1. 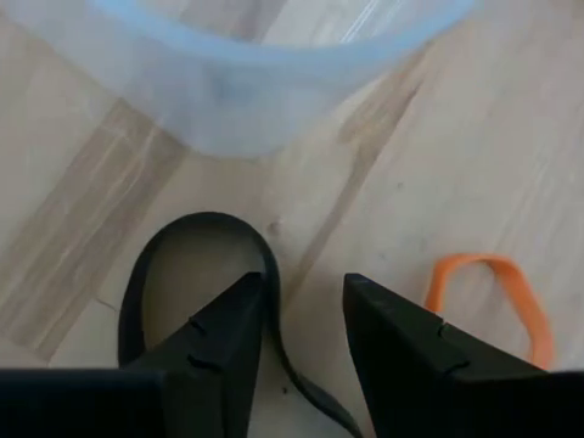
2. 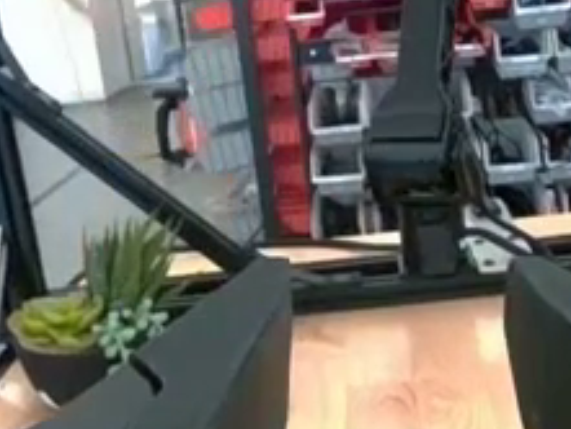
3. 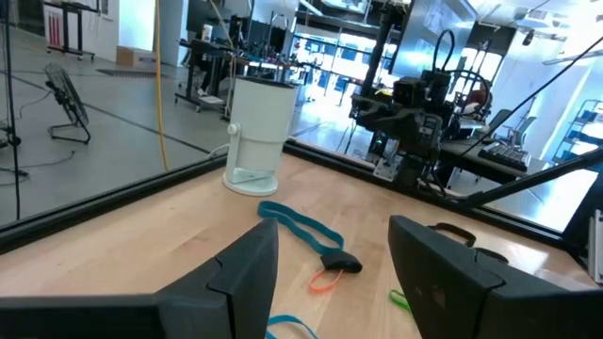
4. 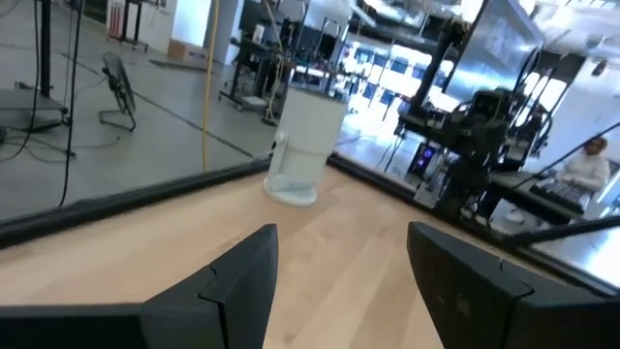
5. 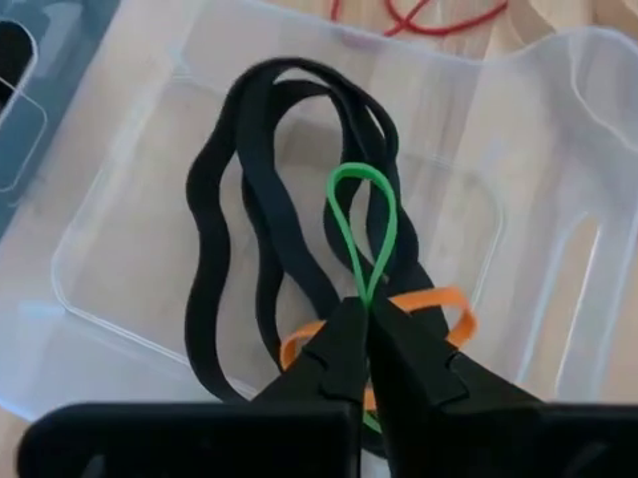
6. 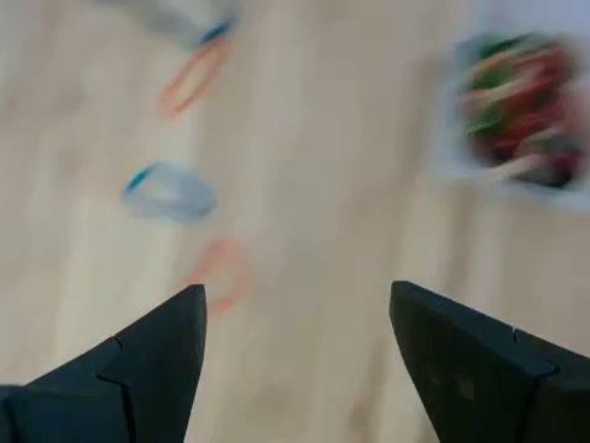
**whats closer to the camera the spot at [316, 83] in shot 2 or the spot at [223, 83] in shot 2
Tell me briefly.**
Should be the spot at [316, 83] in shot 2.

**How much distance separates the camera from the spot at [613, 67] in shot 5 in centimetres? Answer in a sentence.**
The depth is 18.6 centimetres.

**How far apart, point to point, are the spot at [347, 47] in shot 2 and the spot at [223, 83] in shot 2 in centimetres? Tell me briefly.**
Around 54.8 centimetres.

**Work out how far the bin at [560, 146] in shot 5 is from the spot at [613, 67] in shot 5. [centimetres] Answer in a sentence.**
It comes to 4.5 centimetres.

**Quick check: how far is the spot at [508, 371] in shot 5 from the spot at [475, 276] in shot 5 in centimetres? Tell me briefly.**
Estimated: 3.7 centimetres.

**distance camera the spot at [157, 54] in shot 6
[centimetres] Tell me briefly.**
Roughly 35.5 centimetres from the viewpoint.

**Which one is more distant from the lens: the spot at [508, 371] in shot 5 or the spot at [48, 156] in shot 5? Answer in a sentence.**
It would be the spot at [48, 156] in shot 5.

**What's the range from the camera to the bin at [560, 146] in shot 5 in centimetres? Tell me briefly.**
About 18.0 centimetres.

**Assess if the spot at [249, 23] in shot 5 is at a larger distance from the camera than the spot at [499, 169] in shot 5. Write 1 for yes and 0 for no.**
1

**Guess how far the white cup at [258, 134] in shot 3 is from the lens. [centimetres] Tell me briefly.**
About 50.0 centimetres.

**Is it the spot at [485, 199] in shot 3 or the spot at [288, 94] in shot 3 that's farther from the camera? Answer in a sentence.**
The spot at [485, 199] in shot 3 sits farther back.

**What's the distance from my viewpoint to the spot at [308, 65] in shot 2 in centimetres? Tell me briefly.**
Roughly 227.4 centimetres from the viewpoint.

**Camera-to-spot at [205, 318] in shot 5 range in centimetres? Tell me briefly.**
Looks like 16.6 centimetres.

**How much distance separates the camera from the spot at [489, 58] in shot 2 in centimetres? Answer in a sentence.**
The camera is 212.6 centimetres from the spot at [489, 58] in shot 2.

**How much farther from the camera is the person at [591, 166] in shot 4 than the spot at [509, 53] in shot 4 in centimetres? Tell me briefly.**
167.5 centimetres, approximately.

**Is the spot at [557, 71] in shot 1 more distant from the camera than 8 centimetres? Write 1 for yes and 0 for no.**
1

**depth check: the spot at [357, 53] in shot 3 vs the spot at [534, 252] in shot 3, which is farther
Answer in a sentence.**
It would be the spot at [357, 53] in shot 3.

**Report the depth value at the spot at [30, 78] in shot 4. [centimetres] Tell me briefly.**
Depth: 276.0 centimetres.

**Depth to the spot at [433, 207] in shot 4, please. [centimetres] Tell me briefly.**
Approximately 74.1 centimetres.

